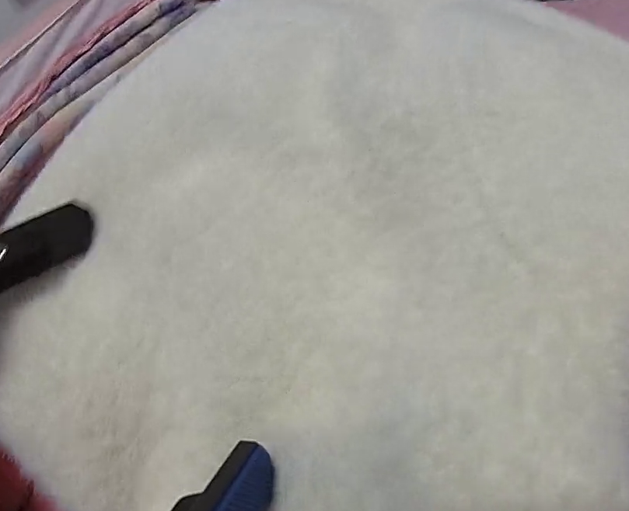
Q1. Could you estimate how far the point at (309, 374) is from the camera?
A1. ~4.5 inches

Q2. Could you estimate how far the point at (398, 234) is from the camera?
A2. ~4.9 inches

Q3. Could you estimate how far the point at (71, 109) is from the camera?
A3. ~20.5 inches

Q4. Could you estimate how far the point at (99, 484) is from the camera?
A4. ~4.6 inches

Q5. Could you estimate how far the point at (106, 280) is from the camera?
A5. ~5.5 inches

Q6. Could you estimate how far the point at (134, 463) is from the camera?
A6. ~4.6 inches

